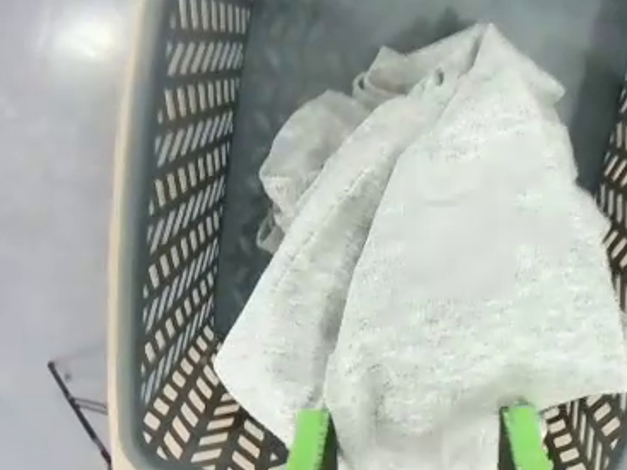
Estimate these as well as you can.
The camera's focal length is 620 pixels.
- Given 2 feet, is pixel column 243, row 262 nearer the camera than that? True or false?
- true
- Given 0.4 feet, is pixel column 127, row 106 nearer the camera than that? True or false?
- false
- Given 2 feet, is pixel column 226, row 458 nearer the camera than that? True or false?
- true
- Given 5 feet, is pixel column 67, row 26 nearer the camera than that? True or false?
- true
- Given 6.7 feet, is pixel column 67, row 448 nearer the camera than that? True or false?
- true
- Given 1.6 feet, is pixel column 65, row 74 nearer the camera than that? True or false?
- false
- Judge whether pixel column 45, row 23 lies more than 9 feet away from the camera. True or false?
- false
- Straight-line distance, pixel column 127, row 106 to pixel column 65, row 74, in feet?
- about 3.8 feet
